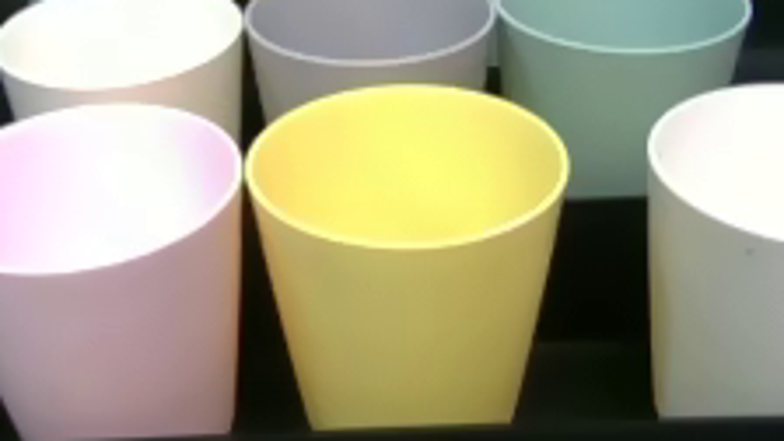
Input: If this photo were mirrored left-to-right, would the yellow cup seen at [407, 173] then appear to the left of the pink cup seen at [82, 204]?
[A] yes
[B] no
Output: A
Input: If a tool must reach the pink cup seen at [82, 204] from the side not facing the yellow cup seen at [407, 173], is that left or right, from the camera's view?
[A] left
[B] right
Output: A
